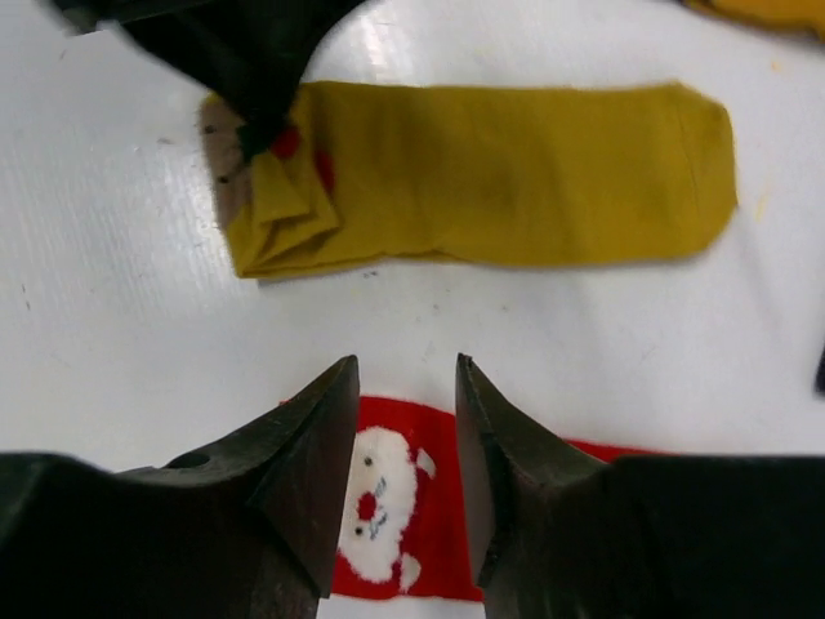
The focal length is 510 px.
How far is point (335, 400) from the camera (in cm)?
11.6
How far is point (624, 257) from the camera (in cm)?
23.0
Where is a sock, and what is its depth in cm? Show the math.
Position in the image: (402, 544)
Opposite edges: (406, 595), (433, 407)
Span in pixels = √((433 - 406)² + (595 - 407)²) = 190 px
Real span ≈ 8.1 cm
Depth = focal length · real span / span in pixels = 510 · 8.1 / 190 = 21.7 cm
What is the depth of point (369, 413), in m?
0.22
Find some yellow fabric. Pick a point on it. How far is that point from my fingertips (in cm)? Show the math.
Where the fingertips would meet: at (404, 369), depth ≈ 14.9 cm
Yellow fabric: at (562, 177), depth ≈ 22.9 cm
Ahead = object depth - fingertip depth = 22.9 - 14.9 = 8.0 cm
Right of the fingertips ≈ 6.8 cm
Down from the fingertips ≈ -7.7 cm
Total distance = √(ahead² + right² + down²) = √(8.0² + 6.8² + (-7.7)²) = 13.0 cm
